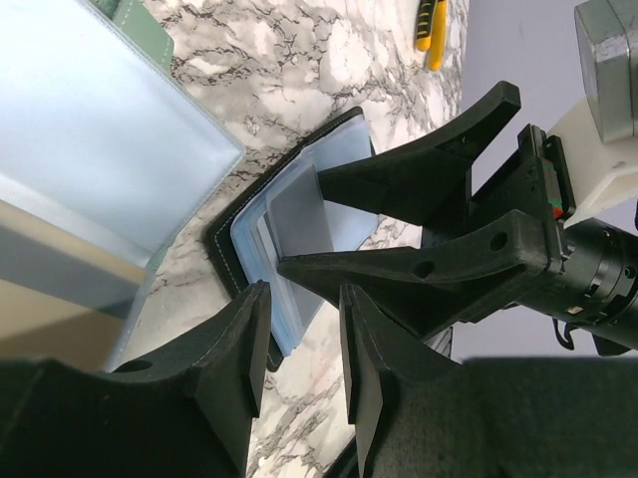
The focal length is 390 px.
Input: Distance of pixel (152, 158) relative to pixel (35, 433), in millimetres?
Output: around 108 mm
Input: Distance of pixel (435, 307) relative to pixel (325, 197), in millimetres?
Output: around 104 mm
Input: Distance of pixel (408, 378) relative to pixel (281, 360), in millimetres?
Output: around 182 mm
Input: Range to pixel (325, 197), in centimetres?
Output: around 25.1 cm
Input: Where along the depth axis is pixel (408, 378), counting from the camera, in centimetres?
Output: around 6.1 cm
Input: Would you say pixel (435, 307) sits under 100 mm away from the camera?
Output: no
